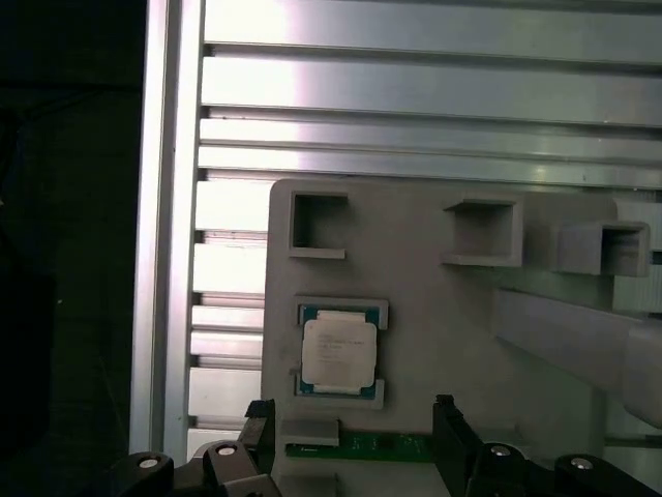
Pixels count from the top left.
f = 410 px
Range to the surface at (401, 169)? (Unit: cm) The distance between the lens and the surface at (401, 169) is 26.2 centimeters.
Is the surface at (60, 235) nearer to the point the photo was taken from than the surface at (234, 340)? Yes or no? No
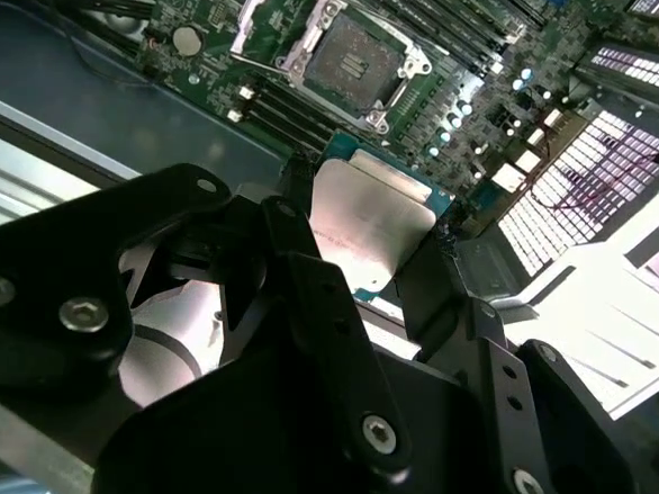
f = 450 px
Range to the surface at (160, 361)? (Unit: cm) The distance between the lens and the surface at (160, 361) is 35.7 centimeters.
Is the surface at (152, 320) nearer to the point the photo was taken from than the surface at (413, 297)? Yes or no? No
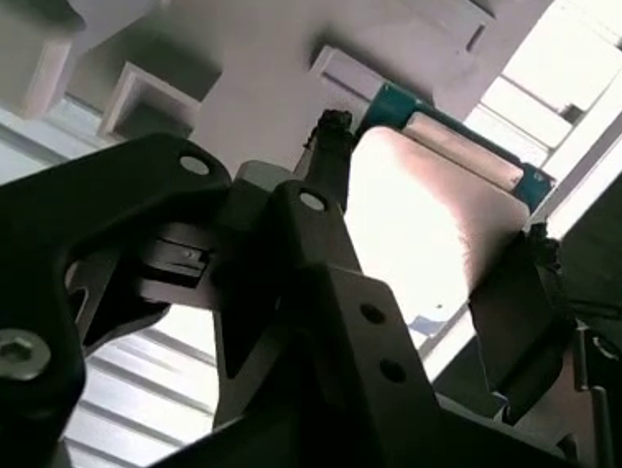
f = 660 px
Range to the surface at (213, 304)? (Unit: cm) The distance between the lens and the surface at (213, 304) is 11.3 centimeters.
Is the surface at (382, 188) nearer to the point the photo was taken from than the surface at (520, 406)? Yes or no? No
